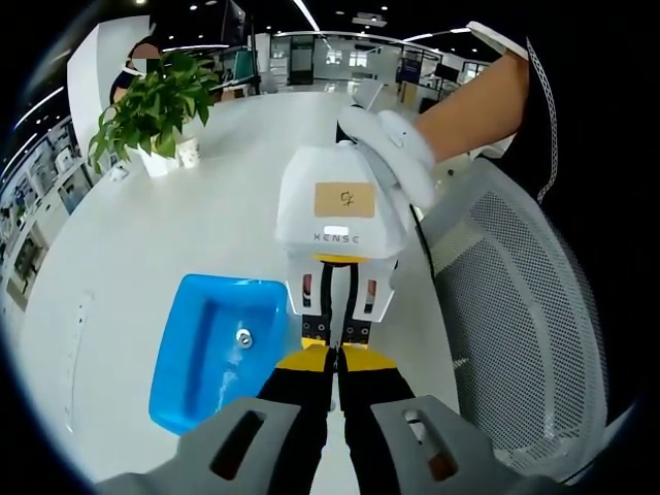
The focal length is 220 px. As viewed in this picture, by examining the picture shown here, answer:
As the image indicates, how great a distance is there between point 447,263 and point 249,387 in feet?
1.049

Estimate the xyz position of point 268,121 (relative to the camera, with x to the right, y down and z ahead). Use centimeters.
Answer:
(-25.8, -50.1, 72.1)

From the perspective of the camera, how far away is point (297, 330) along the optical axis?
22.5cm

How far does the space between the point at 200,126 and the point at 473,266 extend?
1.114 meters

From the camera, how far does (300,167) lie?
0.099m

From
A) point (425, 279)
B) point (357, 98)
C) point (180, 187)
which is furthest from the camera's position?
point (357, 98)

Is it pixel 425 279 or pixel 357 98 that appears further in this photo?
pixel 357 98

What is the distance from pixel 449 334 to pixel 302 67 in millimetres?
5897

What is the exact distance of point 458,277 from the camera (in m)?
0.285

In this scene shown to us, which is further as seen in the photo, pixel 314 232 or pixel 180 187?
pixel 180 187

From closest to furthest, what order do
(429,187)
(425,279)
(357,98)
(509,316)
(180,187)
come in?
1. (429,187)
2. (509,316)
3. (425,279)
4. (180,187)
5. (357,98)

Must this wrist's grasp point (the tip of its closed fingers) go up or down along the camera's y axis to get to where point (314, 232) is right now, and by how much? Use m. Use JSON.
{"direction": "up", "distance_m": 0.066}

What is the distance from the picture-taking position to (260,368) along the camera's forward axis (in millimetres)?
189

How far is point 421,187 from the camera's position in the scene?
8.8cm

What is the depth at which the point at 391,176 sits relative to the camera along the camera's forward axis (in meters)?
0.093

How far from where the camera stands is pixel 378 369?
0.258 feet

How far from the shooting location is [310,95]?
1.167m

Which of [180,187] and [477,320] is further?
[180,187]

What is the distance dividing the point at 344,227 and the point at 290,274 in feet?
0.298

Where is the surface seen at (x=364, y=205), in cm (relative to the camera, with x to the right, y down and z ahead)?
(1.2, -1.8, 8.9)

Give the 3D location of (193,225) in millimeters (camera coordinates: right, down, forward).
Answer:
(-246, -41, 321)

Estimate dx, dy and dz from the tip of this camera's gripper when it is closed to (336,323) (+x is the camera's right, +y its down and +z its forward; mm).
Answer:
(-1, 24, 118)

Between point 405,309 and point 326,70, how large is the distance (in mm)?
5791

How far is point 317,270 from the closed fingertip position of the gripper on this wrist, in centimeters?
6.5

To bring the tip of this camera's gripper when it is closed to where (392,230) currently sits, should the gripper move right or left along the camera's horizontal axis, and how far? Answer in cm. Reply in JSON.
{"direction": "right", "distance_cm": 2.2}

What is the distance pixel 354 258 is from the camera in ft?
0.336

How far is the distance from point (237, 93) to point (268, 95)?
1658mm
